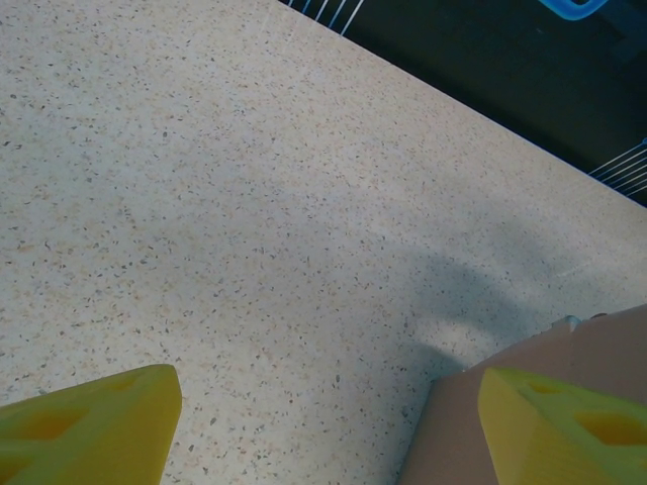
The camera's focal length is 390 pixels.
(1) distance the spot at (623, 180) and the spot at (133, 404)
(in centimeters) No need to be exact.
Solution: 85 centimeters
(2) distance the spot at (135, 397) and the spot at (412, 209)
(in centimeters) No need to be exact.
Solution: 37 centimeters
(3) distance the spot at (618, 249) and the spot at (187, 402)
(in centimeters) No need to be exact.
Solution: 65 centimeters
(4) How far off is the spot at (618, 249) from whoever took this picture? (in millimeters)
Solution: 598 millimeters
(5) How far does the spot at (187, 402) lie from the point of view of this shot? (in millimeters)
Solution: 243 millimeters
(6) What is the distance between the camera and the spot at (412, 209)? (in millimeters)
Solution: 414 millimeters
